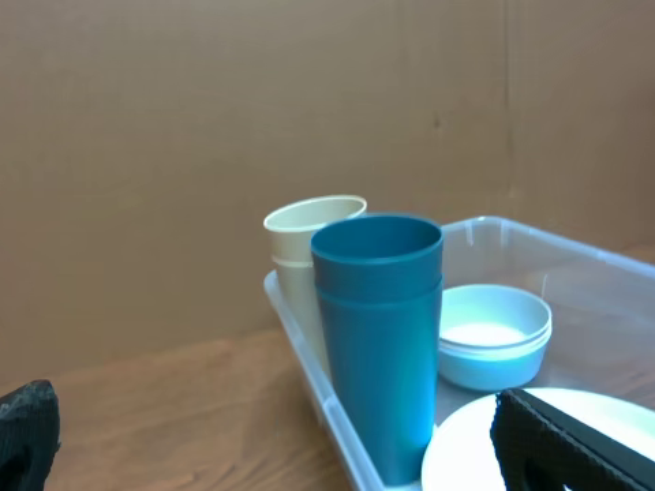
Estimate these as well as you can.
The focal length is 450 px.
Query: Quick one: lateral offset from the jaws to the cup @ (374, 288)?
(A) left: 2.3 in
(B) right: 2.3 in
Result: B
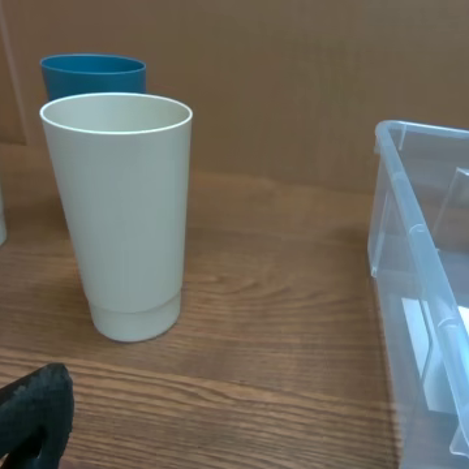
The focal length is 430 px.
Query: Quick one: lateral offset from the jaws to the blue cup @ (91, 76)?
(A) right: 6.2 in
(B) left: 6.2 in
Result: B
